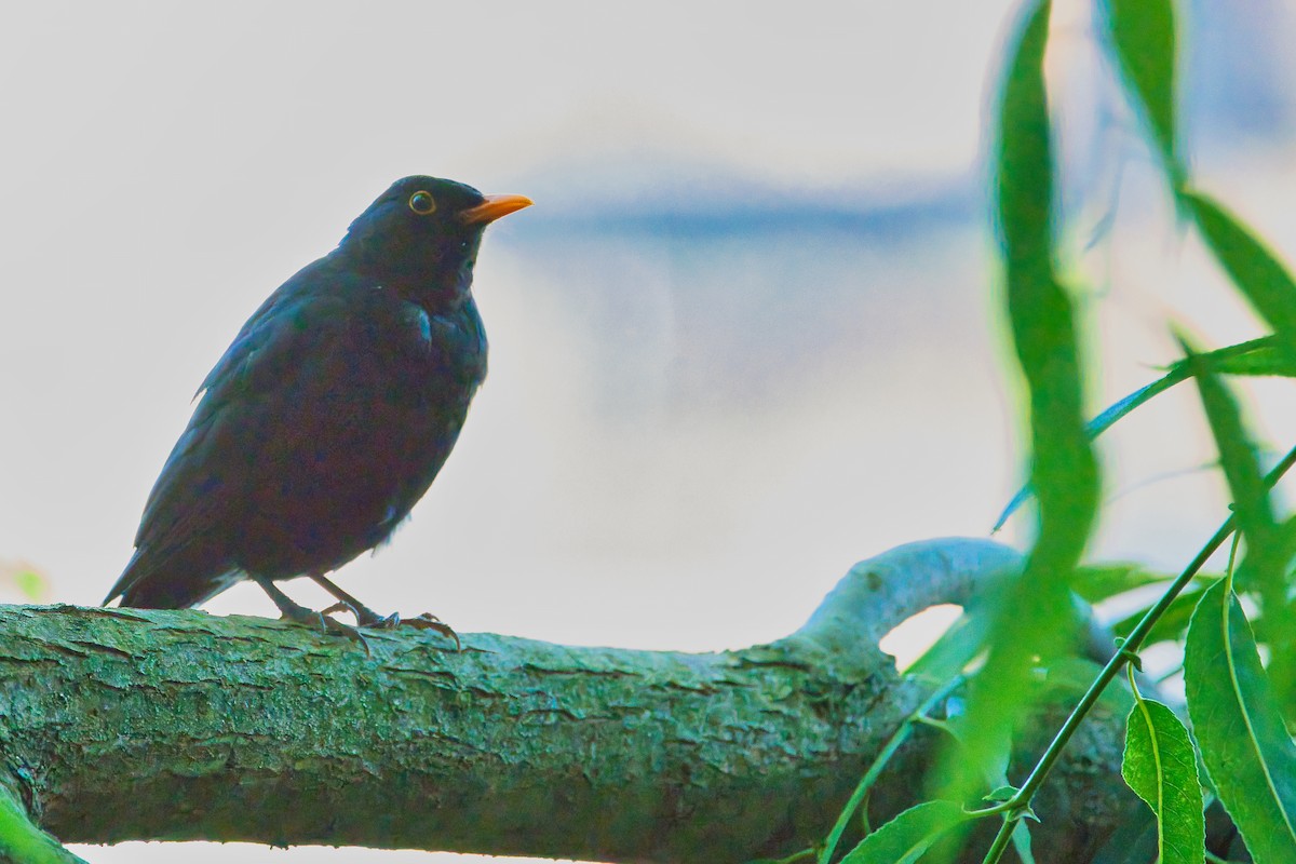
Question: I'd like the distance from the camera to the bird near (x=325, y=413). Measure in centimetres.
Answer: ~60.6 cm

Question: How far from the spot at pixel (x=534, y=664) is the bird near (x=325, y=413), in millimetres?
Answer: ~137 mm

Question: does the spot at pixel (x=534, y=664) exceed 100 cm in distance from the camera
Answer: No

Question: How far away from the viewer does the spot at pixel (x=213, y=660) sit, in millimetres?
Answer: ~478 mm

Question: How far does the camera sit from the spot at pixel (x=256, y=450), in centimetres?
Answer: ~61.1 cm

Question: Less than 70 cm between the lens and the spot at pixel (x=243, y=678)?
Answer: Yes

